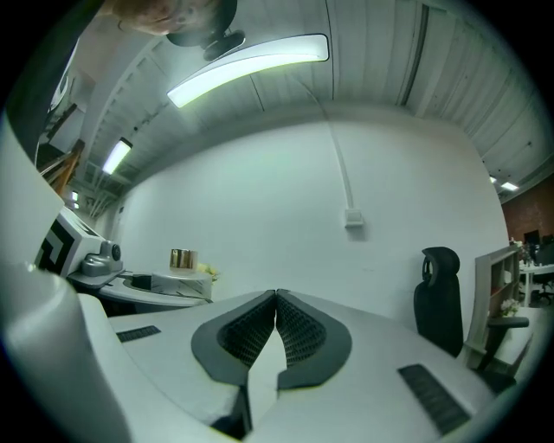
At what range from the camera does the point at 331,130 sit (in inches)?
34.12

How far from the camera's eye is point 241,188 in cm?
89.9

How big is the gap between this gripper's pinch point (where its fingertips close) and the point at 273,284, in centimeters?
60.8

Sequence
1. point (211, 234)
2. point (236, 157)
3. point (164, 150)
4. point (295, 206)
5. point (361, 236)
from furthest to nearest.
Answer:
point (164, 150) → point (236, 157) → point (211, 234) → point (295, 206) → point (361, 236)

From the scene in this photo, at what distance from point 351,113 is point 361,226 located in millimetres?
1059

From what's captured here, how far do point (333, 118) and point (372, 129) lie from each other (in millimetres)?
340

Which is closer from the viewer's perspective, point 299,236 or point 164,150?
point 299,236

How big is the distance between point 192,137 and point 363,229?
2.16 m

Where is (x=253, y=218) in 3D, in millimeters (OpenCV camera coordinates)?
(-150, -19, 798)

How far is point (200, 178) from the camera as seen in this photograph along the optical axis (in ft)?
3.52

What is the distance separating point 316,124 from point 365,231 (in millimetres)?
942

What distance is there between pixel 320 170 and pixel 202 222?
0.92 metres

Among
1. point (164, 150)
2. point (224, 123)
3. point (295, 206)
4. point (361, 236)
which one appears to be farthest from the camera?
point (164, 150)

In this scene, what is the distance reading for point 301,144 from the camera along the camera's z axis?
88.8 centimetres

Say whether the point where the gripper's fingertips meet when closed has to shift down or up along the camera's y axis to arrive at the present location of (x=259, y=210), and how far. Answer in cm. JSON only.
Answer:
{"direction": "up", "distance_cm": 12.1}

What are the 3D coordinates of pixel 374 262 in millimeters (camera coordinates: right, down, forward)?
(484, 205, 547)

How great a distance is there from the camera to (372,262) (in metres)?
0.55

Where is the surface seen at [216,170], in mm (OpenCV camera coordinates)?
(-530, -453, 1040)

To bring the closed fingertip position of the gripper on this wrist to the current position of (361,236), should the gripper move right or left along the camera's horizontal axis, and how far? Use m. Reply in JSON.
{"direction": "right", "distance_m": 0.441}

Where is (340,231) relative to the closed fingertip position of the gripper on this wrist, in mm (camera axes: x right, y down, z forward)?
(338, -1, 534)

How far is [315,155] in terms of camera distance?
826 millimetres

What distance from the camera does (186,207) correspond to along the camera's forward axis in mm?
1014

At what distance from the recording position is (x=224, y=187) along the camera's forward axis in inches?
37.32

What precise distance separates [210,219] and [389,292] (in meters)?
1.18

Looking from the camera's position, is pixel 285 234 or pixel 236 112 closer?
pixel 285 234

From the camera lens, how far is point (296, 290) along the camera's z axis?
0.61m

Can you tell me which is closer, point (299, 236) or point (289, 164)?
point (299, 236)
